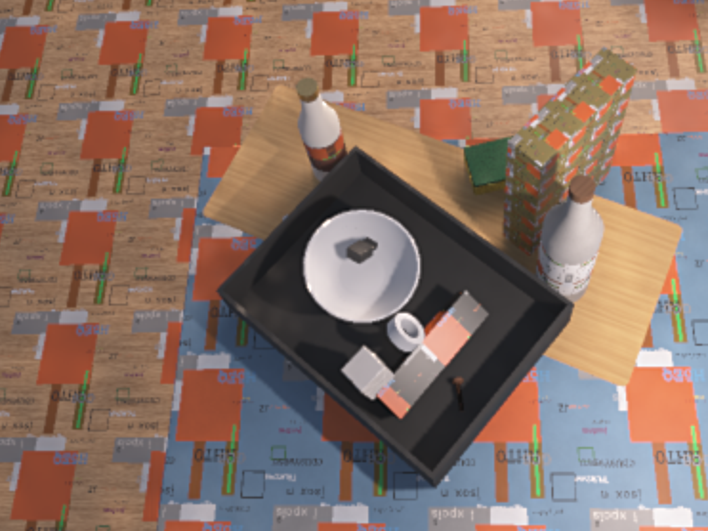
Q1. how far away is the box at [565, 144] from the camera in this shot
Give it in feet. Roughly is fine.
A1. 4ft

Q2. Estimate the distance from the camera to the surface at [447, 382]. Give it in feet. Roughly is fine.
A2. 4ft

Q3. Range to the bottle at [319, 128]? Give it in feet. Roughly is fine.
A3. 4ft

